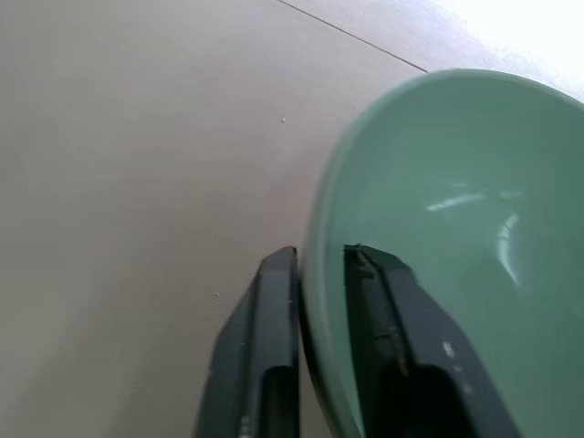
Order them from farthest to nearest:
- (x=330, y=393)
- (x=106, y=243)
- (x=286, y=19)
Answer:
1. (x=286, y=19)
2. (x=106, y=243)
3. (x=330, y=393)

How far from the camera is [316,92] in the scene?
17.0 centimetres

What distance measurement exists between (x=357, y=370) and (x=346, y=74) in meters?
0.153

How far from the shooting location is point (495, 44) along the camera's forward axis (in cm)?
22.2

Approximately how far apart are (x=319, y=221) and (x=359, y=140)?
0.022 meters

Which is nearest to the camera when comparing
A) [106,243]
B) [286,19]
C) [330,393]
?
[330,393]

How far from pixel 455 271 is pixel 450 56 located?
14.7cm

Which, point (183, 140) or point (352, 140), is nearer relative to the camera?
point (352, 140)

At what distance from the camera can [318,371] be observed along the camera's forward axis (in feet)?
0.227

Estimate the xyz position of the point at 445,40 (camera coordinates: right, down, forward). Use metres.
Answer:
(0.095, -0.107, 0.213)

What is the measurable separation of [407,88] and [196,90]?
3.75 inches

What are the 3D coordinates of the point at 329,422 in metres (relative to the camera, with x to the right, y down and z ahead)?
(0.008, 0.038, 0.066)

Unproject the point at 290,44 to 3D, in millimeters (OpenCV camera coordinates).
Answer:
(2, -88, 179)

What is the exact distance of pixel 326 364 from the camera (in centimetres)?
6.9

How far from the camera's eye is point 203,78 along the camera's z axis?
0.513ft

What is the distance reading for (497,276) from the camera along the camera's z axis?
0.417 ft

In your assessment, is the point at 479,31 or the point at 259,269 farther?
the point at 479,31

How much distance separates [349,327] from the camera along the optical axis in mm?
76

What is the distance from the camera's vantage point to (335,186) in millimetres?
84

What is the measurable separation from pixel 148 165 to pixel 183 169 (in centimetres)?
1.3

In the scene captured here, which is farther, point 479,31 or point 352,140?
point 479,31

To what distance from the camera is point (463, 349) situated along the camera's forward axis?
60 millimetres

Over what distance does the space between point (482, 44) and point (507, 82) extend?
14.7cm
